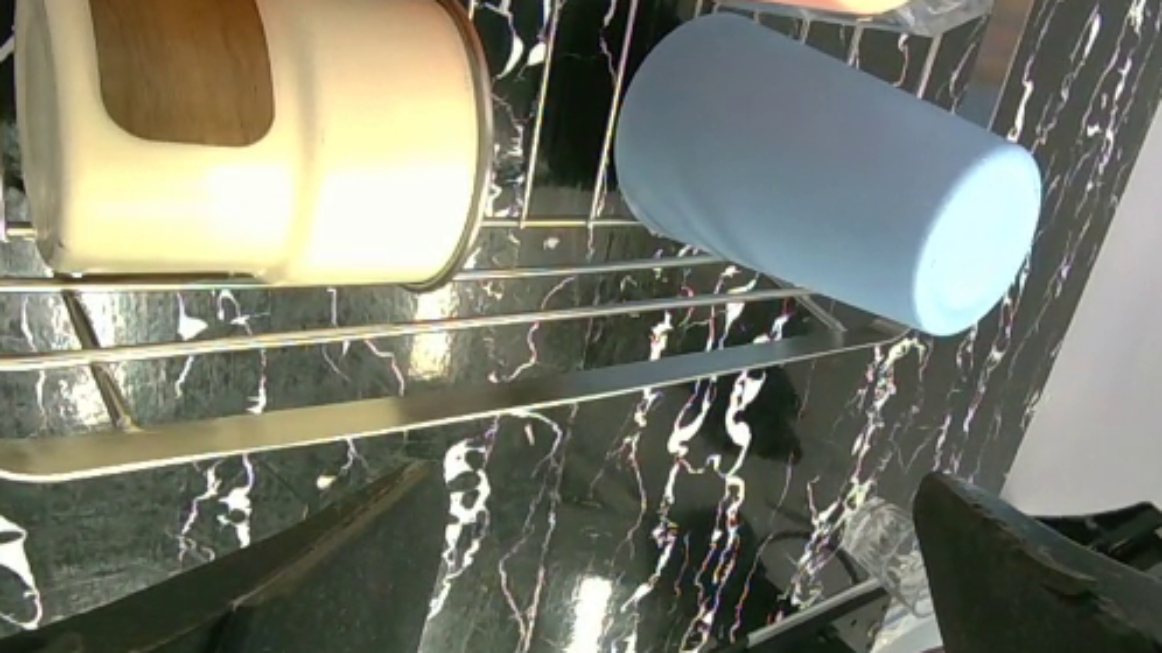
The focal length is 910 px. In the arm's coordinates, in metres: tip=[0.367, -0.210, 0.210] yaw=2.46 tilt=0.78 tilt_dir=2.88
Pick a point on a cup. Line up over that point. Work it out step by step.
Cup: pixel (768, 155)
Where the gripper would land: (389, 263)
Offset right in the picture: about 0.124 m
Offset up in the picture: about -0.002 m
Picture right, in the arm's axes = (cos(yaw), sin(yaw)) = (cos(2.46), sin(2.46)) = (-0.777, 0.630)
Picture up, in the arm's axes = (-sin(yaw), cos(yaw)) = (-0.630, -0.777)
Move = offset right * picture right + offset up * picture up = 0.124 * (-0.777, 0.630) + (-0.002) * (-0.630, -0.777) = (-0.095, 0.080) m
Target = tip + move = (0.367, -0.210) + (-0.095, 0.080) = (0.272, -0.130) m
Distance to move = sqrt((-0.095)^2 + 0.080^2) = 0.124 m
Lined up before the move (within 0.02 m)? 0.124 >= 0.02, so no
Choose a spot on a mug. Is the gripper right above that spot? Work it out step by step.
Mug: pixel (281, 129)
Where the gripper would land: (389, 263)
Offset right in the picture: about -0.018 m
Offset up in the picture: about 0.036 m
Picture right, in the arm's axes = (cos(yaw), sin(yaw)) = (cos(2.46), sin(2.46)) = (-0.777, 0.630)
Picture up, in the arm's axes = (-sin(yaw), cos(yaw)) = (-0.630, -0.777)
Move = offset right * picture right + offset up * picture up = -0.018 * (-0.777, 0.630) + 0.036 * (-0.630, -0.777) = (-0.009, -0.039) m
Target = tip + move = (0.367, -0.210) + (-0.009, -0.039) = (0.358, -0.249) m
Distance to move = sqrt((-0.009)^2 + (-0.039)^2) = 0.040 m
Lined up (within 0.02 m)? 0.040 >= 0.02, so no
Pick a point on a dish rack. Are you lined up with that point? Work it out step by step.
Dish rack: pixel (78, 376)
Where the gripper would land: (389, 263)
Offset right in the picture: about -0.062 m
Offset up in the picture: about -0.054 m
Picture right, in the arm's axes = (cos(yaw), sin(yaw)) = (cos(2.46), sin(2.46)) = (-0.777, 0.630)
Picture up, in the arm's axes = (-sin(yaw), cos(yaw)) = (-0.630, -0.777)
Move = offset right * picture right + offset up * picture up = -0.062 * (-0.777, 0.630) + (-0.054) * (-0.630, -0.777) = (0.082, 0.003) m
Target = tip + move = (0.367, -0.210) + (0.082, 0.003) = (0.449, -0.207) m
Distance to move = sqrt(0.082^2 + 0.003^2) = 0.082 m
Lined up (within 0.02 m)? 0.082 >= 0.02, so no
